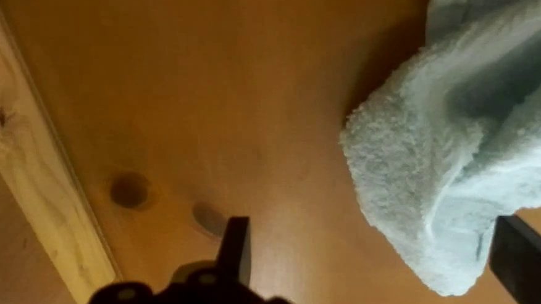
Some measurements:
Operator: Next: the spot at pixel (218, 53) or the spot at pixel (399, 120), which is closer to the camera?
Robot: the spot at pixel (399, 120)
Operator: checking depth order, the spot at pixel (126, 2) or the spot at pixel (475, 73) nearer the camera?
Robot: the spot at pixel (475, 73)
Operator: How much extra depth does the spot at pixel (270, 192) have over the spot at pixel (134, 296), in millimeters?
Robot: about 158 mm
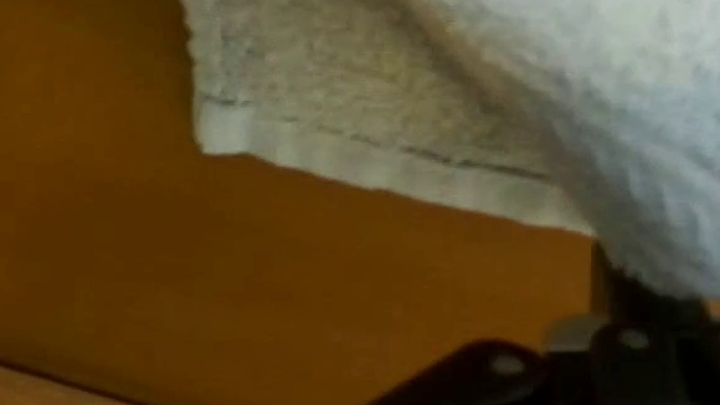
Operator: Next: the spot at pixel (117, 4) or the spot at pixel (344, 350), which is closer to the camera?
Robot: the spot at pixel (117, 4)
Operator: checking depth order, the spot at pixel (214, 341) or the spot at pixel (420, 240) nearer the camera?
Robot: the spot at pixel (420, 240)
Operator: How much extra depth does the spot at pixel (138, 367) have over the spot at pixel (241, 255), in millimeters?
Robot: about 57 mm
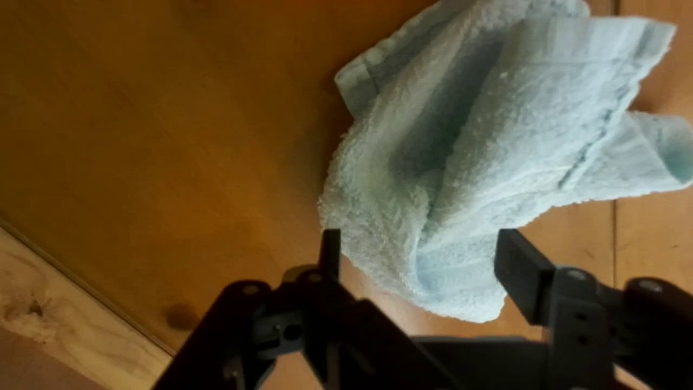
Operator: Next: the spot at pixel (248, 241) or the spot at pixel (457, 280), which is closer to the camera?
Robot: the spot at pixel (457, 280)
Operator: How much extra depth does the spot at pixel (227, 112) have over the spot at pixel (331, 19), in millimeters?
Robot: about 24 mm
